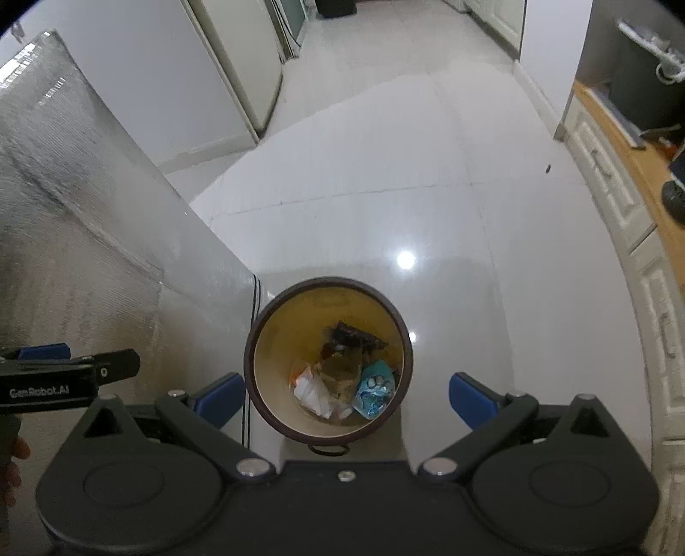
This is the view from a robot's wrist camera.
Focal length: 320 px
Q1. Who is nearer to the camera, point <203, 95> or point <417, 388>? Format: JSON
A1. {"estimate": "point <417, 388>"}

Q2. What's the depth of point <385, 181> in this frame in cm? Format: JSON
A2. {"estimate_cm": 84.9}

Q3. I'm trying to figure out if point <145, 346> or point <503, 203> is closer to the camera. Which? Format: JSON
A3. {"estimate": "point <145, 346>"}

